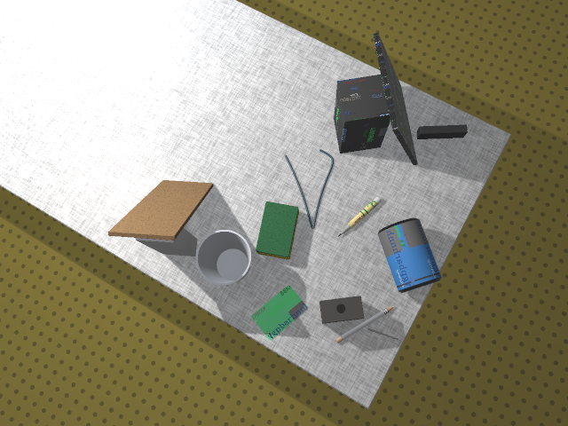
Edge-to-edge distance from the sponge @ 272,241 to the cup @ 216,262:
1.3 centimeters
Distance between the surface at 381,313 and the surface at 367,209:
18.1 centimeters
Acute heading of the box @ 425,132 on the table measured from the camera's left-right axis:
1°
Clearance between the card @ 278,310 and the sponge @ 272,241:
4.4 centimeters
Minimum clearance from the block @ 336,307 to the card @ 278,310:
2.1 centimeters
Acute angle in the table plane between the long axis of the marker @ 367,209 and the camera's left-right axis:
42°
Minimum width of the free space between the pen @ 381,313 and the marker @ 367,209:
14.7 centimeters
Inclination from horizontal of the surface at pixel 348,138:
90°
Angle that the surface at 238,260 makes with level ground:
0°
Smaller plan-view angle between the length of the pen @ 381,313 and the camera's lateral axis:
30°
